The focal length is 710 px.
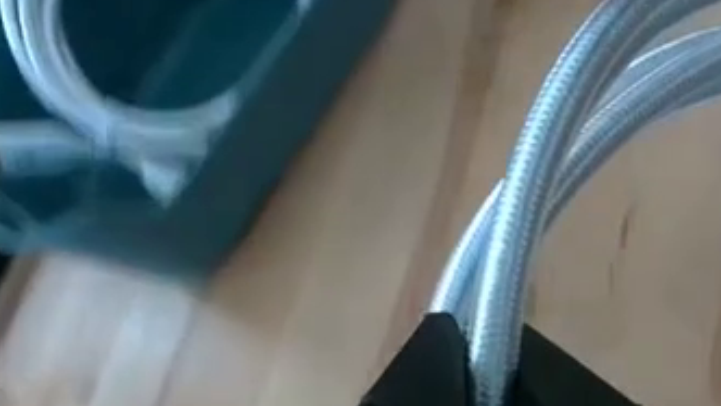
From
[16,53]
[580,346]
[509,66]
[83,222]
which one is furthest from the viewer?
[16,53]

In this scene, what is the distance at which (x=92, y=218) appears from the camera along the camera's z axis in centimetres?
24.8

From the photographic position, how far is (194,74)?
360 mm

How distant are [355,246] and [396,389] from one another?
19.5 centimetres

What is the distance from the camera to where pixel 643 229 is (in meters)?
0.22

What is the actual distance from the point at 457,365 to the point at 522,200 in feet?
0.07

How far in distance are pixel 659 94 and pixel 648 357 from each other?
124 mm

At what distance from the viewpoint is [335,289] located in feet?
0.89

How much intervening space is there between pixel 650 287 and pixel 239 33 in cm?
23.7

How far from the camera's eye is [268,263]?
294 mm

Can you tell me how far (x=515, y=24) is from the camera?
0.28 meters

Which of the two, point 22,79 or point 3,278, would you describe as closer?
point 22,79

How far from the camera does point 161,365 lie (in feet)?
0.98

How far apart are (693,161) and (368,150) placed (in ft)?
0.42

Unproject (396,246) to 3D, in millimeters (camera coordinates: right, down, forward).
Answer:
(14, 17, 266)

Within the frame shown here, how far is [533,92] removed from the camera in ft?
0.87

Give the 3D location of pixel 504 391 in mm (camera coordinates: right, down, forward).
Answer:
(18, 24, 86)

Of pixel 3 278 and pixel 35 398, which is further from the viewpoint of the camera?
pixel 3 278

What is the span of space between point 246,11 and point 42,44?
96 millimetres

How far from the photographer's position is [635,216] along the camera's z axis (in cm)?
22.5

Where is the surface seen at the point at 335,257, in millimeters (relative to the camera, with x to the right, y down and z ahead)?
(-9, 21, 278)

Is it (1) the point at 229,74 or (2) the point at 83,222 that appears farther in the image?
(1) the point at 229,74

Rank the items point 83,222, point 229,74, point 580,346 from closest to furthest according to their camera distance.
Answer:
1. point 580,346
2. point 83,222
3. point 229,74
